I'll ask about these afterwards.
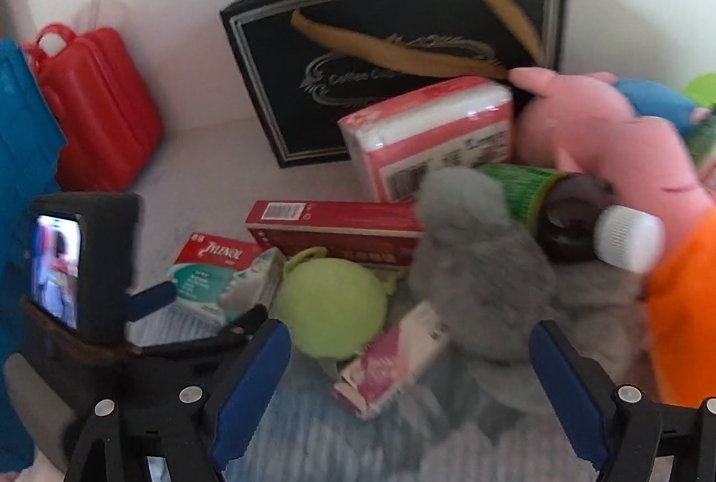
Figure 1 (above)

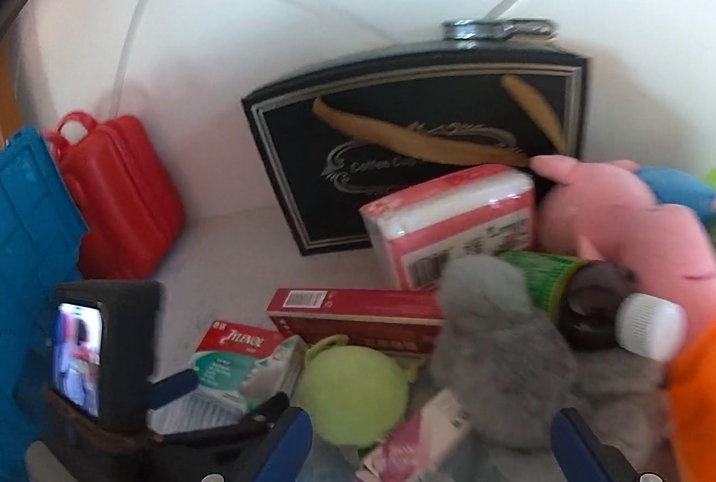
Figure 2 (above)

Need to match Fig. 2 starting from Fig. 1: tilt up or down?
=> Up.
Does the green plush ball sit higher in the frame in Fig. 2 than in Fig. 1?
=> No.
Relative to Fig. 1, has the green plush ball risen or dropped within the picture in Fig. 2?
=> Dropped.
